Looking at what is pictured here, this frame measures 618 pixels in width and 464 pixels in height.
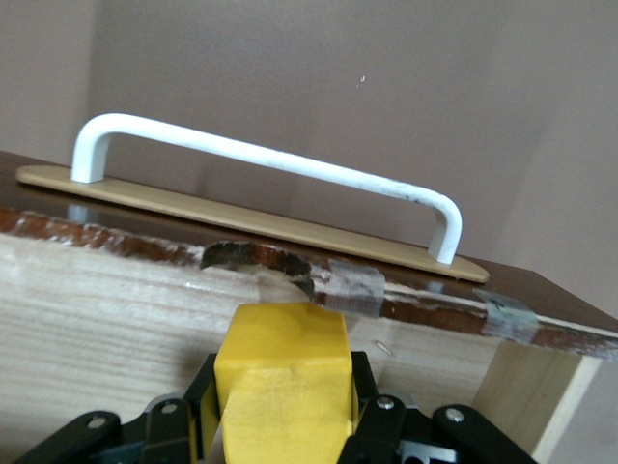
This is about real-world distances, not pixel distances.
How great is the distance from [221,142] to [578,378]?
192 mm

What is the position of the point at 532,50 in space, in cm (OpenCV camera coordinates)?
(17.0, -14.1, 28.5)

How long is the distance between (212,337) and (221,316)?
0.048 feet

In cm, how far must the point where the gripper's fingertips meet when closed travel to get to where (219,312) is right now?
5.8

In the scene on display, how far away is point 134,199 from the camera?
0.476ft

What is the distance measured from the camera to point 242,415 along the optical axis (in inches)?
5.33

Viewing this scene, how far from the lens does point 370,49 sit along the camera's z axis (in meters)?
0.278

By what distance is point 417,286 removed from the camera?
0.458ft

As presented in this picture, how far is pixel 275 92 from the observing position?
0.931ft

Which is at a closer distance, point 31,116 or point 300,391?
point 300,391

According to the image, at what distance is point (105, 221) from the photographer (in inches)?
4.94

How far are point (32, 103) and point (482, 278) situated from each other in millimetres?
325

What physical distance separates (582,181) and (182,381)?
0.355 m

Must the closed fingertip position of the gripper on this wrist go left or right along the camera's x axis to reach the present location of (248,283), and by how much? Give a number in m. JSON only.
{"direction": "left", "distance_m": 0.023}

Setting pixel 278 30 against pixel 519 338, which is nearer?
pixel 519 338

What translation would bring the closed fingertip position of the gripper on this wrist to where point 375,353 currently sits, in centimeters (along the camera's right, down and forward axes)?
(4.8, 1.1, 5.5)

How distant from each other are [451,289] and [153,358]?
16.6cm

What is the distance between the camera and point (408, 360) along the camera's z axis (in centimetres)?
22.2

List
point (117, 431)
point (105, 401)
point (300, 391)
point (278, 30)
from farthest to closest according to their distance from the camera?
point (278, 30) → point (105, 401) → point (300, 391) → point (117, 431)

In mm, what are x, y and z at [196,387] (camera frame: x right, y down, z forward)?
(-40, 53, 129)

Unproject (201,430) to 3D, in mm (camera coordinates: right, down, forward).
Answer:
(-36, 64, 121)

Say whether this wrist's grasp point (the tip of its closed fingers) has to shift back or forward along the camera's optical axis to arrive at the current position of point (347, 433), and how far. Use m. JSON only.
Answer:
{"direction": "back", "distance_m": 0.025}

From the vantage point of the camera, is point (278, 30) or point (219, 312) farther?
point (278, 30)

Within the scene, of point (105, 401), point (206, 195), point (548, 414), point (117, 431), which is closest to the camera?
point (117, 431)

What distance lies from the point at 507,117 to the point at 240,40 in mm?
217

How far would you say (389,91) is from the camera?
0.947 ft

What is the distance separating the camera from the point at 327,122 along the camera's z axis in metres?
0.293
